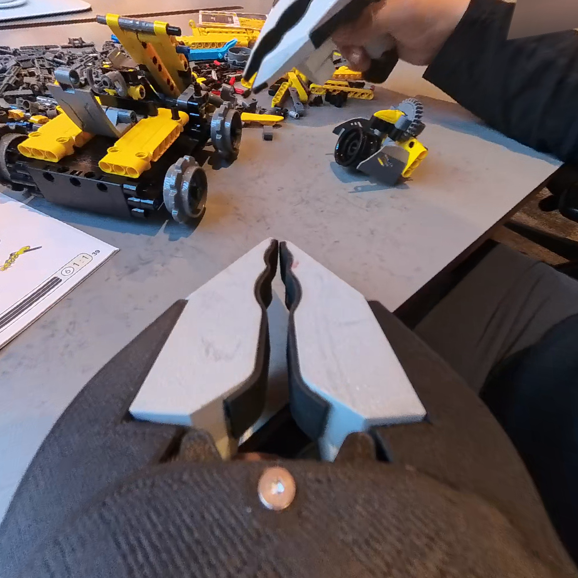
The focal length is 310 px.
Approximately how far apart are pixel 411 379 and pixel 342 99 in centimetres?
33.2

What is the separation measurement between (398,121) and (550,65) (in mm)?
169

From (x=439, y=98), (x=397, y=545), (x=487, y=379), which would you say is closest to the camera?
(x=397, y=545)

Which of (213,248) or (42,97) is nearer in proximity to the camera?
(213,248)

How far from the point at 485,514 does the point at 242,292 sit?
2.90 inches

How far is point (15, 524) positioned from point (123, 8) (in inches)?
27.27

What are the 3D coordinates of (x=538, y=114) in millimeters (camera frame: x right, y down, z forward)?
(228, -161, 282)

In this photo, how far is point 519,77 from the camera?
276 mm

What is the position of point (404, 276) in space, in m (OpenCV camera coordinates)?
(0.069, -0.008, 0.189)

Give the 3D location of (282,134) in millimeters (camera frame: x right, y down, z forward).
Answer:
(-6, -142, 277)

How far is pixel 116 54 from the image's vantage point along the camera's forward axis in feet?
0.957

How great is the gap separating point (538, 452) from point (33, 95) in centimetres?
45.8

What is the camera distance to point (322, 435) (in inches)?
3.04

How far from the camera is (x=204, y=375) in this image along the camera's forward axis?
0.073 meters

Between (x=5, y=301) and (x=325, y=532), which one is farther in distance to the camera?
(x=5, y=301)

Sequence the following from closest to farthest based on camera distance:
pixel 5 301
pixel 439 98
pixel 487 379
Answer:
pixel 5 301 → pixel 487 379 → pixel 439 98

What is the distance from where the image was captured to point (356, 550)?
46mm

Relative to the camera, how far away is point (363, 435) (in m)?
0.062

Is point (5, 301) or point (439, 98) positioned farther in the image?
point (439, 98)

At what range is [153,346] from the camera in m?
0.080

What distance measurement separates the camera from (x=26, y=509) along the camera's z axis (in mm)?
51

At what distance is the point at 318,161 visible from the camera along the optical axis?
0.839ft

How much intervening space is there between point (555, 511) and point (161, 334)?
0.618 feet
